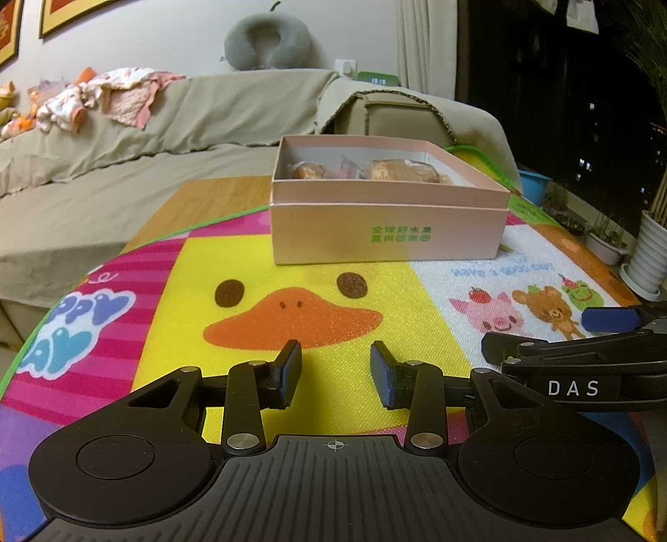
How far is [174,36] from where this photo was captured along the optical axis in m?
0.870

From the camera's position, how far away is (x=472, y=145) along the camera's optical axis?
473 mm

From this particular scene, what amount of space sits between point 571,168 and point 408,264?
2.672m

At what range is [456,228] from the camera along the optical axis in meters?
0.239

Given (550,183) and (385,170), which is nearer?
(385,170)

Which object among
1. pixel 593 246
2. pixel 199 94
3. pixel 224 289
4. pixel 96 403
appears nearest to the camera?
pixel 96 403

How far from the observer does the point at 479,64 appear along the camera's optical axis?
677 mm

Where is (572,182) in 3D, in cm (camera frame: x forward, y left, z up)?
(192.0, -193.5, 75.1)

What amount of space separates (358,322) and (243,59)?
1.152 metres

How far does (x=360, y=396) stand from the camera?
0.149m

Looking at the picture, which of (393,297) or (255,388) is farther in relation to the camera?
(393,297)

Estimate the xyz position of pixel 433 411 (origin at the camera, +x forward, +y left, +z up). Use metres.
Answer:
(0.073, -0.026, -0.036)

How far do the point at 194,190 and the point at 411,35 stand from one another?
0.817m

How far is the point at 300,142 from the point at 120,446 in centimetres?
37.8

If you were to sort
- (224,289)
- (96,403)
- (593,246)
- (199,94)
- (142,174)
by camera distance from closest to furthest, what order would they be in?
(96,403) < (224,289) < (142,174) < (199,94) < (593,246)

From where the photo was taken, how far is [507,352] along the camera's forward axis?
149 millimetres

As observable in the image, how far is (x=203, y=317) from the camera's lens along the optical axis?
0.623 feet

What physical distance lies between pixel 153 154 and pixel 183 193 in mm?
755

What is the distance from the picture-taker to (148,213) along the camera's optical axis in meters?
0.533

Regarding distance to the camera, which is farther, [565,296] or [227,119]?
[227,119]

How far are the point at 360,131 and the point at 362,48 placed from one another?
0.878 meters

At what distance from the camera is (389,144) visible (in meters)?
0.377

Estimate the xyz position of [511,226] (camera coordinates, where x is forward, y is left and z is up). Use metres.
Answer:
(0.327, -0.211, 0.058)
